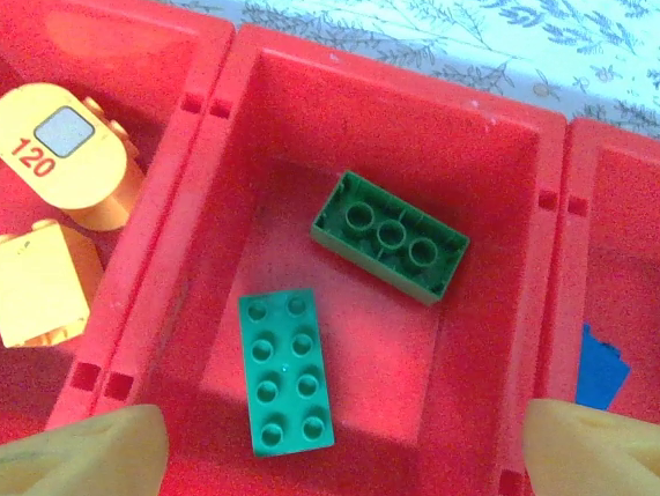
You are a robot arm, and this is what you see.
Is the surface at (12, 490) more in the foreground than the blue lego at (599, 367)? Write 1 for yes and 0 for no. 1
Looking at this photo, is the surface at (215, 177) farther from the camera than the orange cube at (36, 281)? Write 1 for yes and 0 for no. 0
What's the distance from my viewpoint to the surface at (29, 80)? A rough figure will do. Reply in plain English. The surface at (29, 80) sits about 21 centimetres away.
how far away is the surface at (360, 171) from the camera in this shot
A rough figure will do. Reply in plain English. 21 centimetres or so.
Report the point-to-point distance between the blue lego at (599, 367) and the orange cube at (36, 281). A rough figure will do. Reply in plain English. 22 centimetres or so.
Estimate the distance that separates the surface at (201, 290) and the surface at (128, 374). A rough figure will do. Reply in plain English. roughly 4 centimetres
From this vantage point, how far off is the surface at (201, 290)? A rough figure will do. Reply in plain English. 16 centimetres from the camera.
